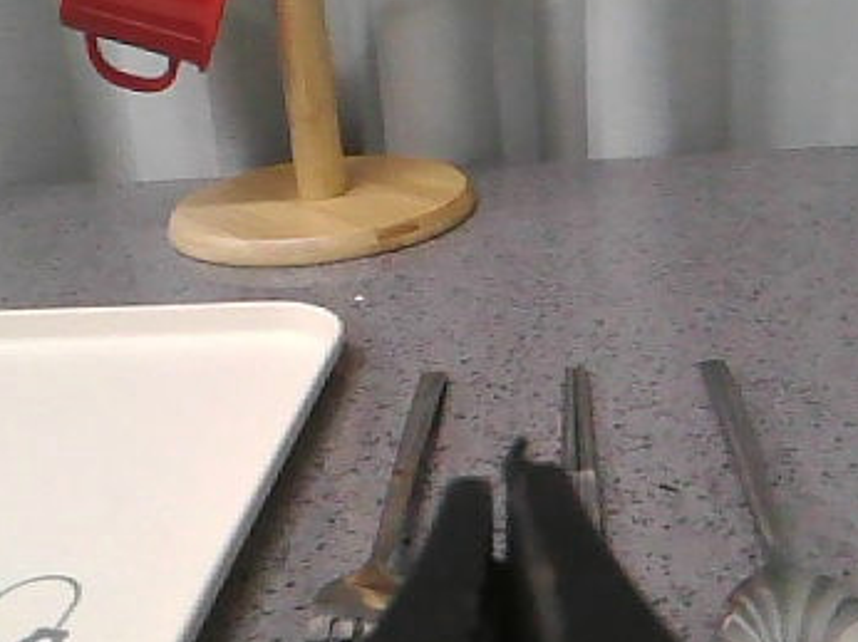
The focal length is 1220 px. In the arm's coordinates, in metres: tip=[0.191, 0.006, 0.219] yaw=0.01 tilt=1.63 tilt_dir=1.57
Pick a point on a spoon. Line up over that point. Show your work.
Spoon: at (792, 633)
Spot straight below the gripper: below the picture
Offset right in the picture: about 0.052 m
Offset up in the picture: about 0.121 m
Picture right, in the arm's axes = (cos(yaw), sin(yaw)) = (cos(0.01), sin(0.01)) = (1.000, 0.010)
Picture up, in the arm's axes = (-sin(yaw), cos(yaw)) = (-0.010, 1.000)
Move = offset right * picture right + offset up * picture up = 0.052 * (1.000, 0.010) + 0.121 * (-0.010, 1.000) = (0.051, 0.122) m
Target = tip + move = (0.191, 0.006) + (0.051, 0.122) = (0.242, 0.128) m
Distance to move = sqrt(0.051^2 + 0.122^2) = 0.132 m
Lined up to begin with (within 0.02 m)? 0.132 >= 0.02, so no
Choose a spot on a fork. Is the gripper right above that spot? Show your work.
Fork: at (400, 467)
Spot straight below the gripper: below the picture
Offset right in the picture: about -0.040 m
Offset up in the picture: about 0.219 m
Picture right, in the arm's axes = (cos(yaw), sin(yaw)) = (cos(0.01), sin(0.01)) = (1.000, 0.010)
Picture up, in the arm's axes = (-sin(yaw), cos(yaw)) = (-0.010, 1.000)
Move = offset right * picture right + offset up * picture up = -0.040 * (1.000, 0.010) + 0.219 * (-0.010, 1.000) = (-0.042, 0.219) m
Target = tip + move = (0.191, 0.006) + (-0.042, 0.219) = (0.149, 0.225) m
Distance to move = sqrt((-0.042)^2 + 0.219^2) = 0.223 m
Lined up (within 0.02 m)? 0.223 >= 0.02, so no
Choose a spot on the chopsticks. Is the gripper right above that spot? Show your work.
Chopsticks: at (574, 420)
Spot straight below the gripper: below the picture
Offset right in the picture: about 0.013 m
Offset up in the picture: about 0.244 m
Picture right, in the arm's axes = (cos(yaw), sin(yaw)) = (cos(0.01), sin(0.01)) = (1.000, 0.010)
Picture up, in the arm's axes = (-sin(yaw), cos(yaw)) = (-0.010, 1.000)
Move = offset right * picture right + offset up * picture up = 0.013 * (1.000, 0.010) + 0.244 * (-0.010, 1.000) = (0.011, 0.244) m
Target = tip + move = (0.191, 0.006) + (0.011, 0.244) = (0.202, 0.250) m
Distance to move = sqrt(0.011^2 + 0.244^2) = 0.244 m
Lined up (within 0.02 m)? 0.244 >= 0.02, so no
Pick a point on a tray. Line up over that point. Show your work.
Tray: at (1, 435)
Spot straight below the gripper: below the picture
Offset right in the picture: about -0.172 m
Offset up in the picture: about 0.259 m
Picture right, in the arm's axes = (cos(yaw), sin(yaw)) = (cos(0.01), sin(0.01)) = (1.000, 0.010)
Picture up, in the arm's axes = (-sin(yaw), cos(yaw)) = (-0.010, 1.000)
Move = offset right * picture right + offset up * picture up = -0.172 * (1.000, 0.010) + 0.259 * (-0.010, 1.000) = (-0.175, 0.257) m
Target = tip + move = (0.191, 0.006) + (-0.175, 0.257) = (0.016, 0.263) m
Distance to move = sqrt((-0.175)^2 + 0.257^2) = 0.311 m
Lined up to begin with (within 0.02 m)? 0.311 >= 0.02, so no
